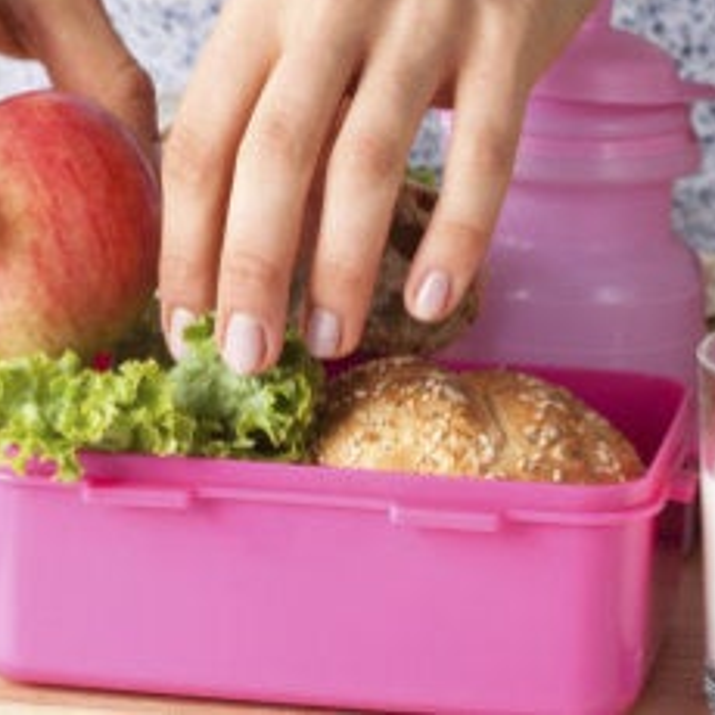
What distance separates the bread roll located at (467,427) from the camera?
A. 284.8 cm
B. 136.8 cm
B.
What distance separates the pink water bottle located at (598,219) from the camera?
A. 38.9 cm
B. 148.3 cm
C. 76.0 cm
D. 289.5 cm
B.
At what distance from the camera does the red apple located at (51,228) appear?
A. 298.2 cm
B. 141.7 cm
B.
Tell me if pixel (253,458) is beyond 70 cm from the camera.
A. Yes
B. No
A.
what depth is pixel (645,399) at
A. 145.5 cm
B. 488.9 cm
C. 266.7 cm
A.
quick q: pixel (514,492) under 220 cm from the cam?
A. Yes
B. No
A.
